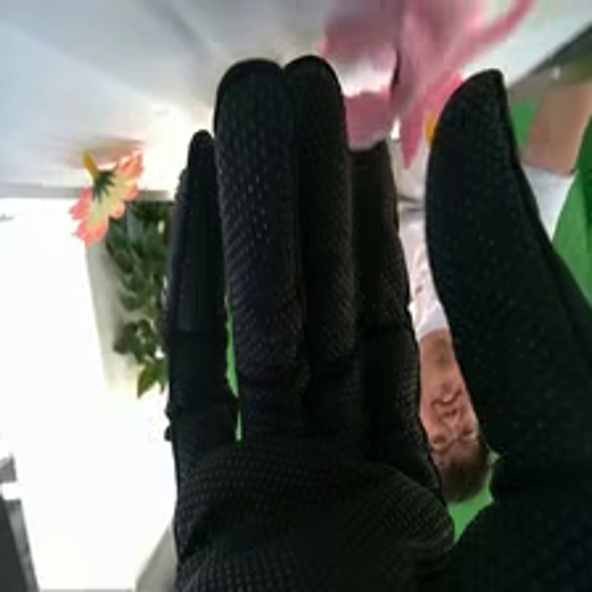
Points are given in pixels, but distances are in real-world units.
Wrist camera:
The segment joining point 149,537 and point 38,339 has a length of 1.26 metres.
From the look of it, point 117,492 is 2.48 metres from the camera.
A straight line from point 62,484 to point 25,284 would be 0.97 metres long.
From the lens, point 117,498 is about 2.49 metres away.
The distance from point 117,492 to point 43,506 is 0.65 metres.
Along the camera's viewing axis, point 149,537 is 2.55 metres out.
